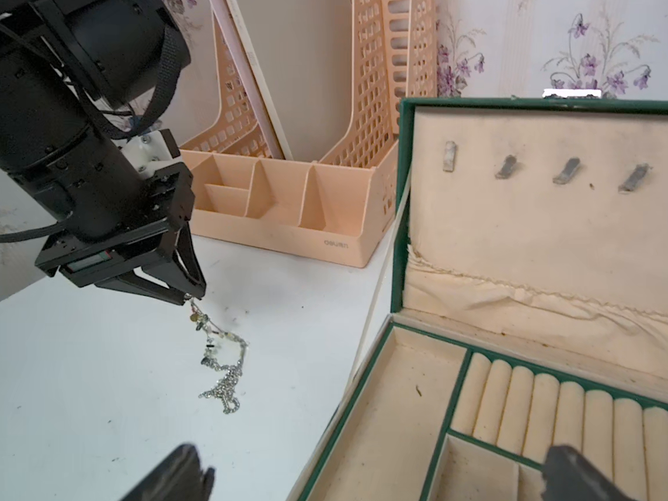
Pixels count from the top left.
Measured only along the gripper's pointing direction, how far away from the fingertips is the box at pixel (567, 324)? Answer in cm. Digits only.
17.2
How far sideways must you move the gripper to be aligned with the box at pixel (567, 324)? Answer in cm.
14.6 to the right
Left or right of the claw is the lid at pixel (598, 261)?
right
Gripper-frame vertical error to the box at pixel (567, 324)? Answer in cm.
9.3 down
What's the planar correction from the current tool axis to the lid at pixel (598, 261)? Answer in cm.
16.0 to the right, 4.7 down
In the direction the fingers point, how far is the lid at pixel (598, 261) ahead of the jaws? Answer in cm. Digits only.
17.9
